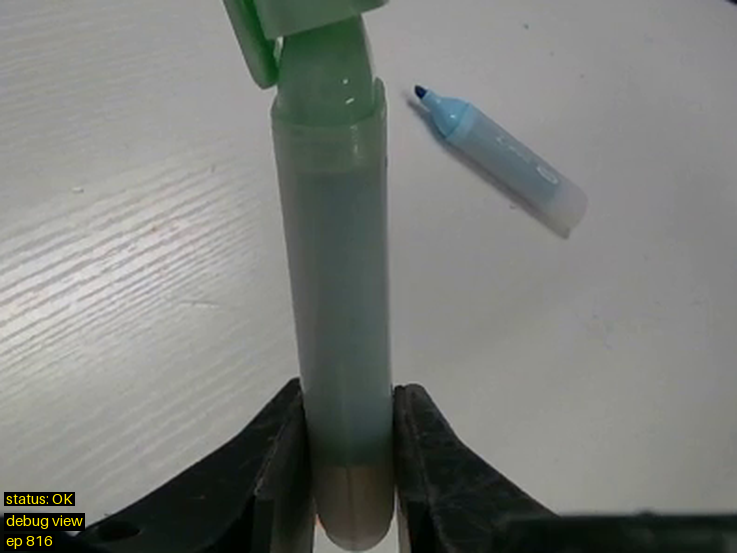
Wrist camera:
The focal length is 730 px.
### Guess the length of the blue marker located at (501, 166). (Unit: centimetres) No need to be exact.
~11 centimeters

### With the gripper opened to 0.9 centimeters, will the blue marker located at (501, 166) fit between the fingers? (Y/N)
N

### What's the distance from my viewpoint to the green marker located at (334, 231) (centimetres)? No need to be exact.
~10 centimeters

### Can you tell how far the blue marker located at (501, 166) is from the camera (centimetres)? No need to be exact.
~35 centimeters

